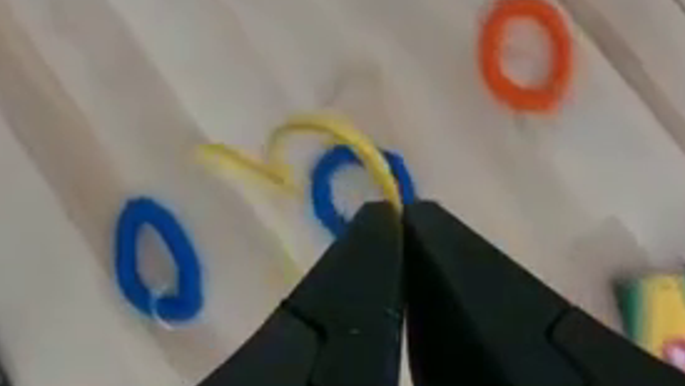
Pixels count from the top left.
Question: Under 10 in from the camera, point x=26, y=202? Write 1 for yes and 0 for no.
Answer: 0

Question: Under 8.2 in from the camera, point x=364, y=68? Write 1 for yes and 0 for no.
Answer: 0

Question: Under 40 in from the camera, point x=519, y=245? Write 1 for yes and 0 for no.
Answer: 1

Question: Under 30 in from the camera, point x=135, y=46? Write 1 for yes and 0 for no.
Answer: 1

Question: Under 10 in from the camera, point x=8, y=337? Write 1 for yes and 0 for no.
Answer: 0

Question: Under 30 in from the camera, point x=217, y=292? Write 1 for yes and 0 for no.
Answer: 1

